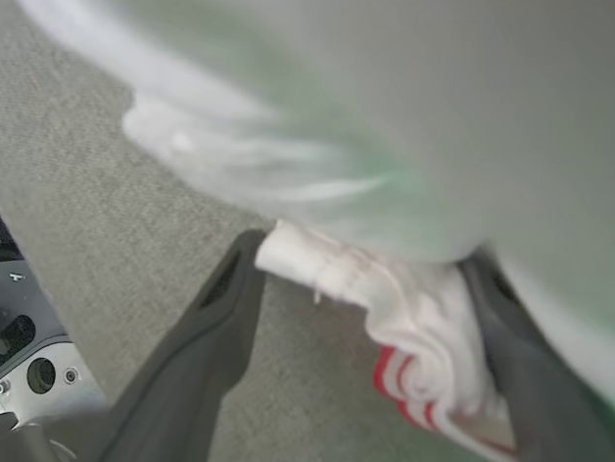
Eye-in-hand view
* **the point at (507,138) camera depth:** 7.7 cm.
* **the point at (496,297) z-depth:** 8.1 cm.
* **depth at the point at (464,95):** 7.8 cm.
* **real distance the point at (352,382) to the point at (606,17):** 7.9 cm.
